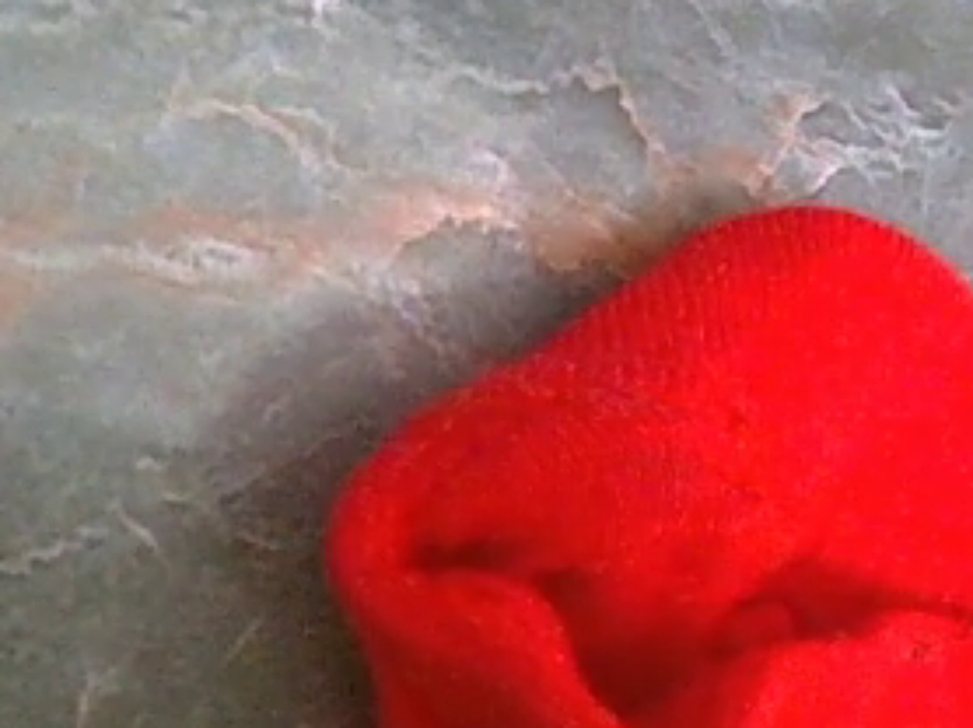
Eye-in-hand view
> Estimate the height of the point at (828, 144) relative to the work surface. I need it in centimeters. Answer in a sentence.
The point at (828, 144) is 0.0 cm above the work surface.
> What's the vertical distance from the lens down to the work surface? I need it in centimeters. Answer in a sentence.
The lens's height over the work surface is 7.0 cm.
